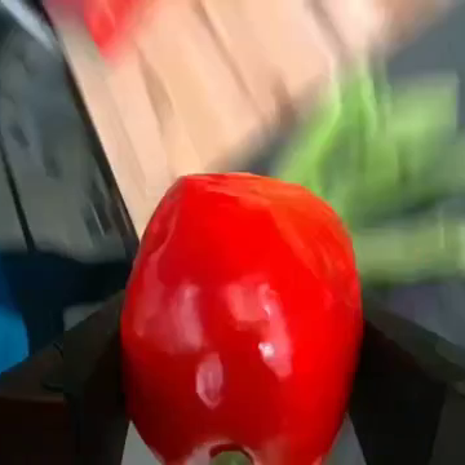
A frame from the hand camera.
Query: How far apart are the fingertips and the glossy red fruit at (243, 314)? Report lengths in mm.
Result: 38 mm in a straight line.
